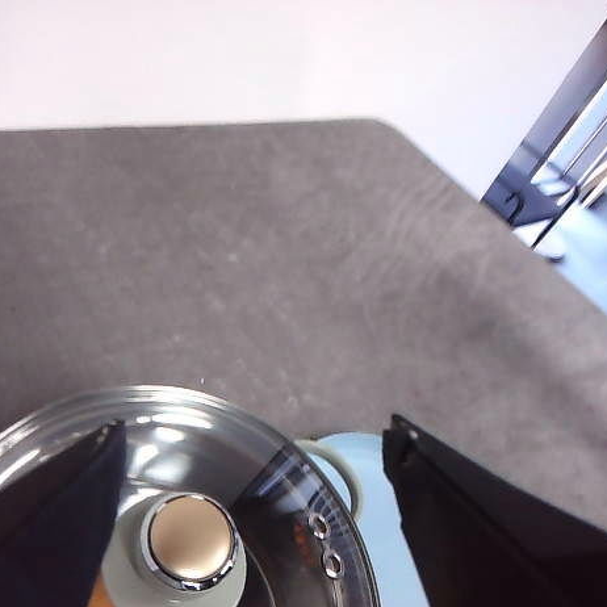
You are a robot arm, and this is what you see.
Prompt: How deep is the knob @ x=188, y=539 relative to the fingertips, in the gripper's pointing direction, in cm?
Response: Something like 10.1 cm.

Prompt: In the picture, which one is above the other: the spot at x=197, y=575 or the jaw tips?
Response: In the picture, the jaw tips are above the spot at x=197, y=575.

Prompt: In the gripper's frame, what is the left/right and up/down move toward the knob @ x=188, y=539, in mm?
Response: The gripper should go 31 mm to the left and 116 mm down.

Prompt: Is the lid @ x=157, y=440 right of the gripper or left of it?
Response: Left, I think.

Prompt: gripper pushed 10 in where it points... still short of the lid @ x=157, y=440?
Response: no

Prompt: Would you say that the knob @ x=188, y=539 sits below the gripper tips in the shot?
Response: Yes.

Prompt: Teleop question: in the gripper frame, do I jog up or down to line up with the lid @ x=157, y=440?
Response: To aim directly at the lid @ x=157, y=440, the end effector must shift, in its own frame, down.

